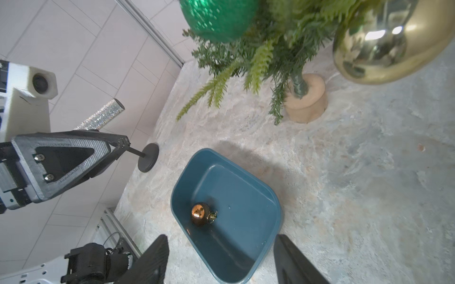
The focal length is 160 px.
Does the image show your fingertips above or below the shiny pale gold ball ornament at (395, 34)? below
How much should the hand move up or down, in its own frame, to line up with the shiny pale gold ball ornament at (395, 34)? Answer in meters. up 0.103 m
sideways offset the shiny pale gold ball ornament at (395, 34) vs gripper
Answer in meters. right 0.100 m
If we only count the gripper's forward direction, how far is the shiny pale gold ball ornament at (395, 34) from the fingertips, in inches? 1.9 in
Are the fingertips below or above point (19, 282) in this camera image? above
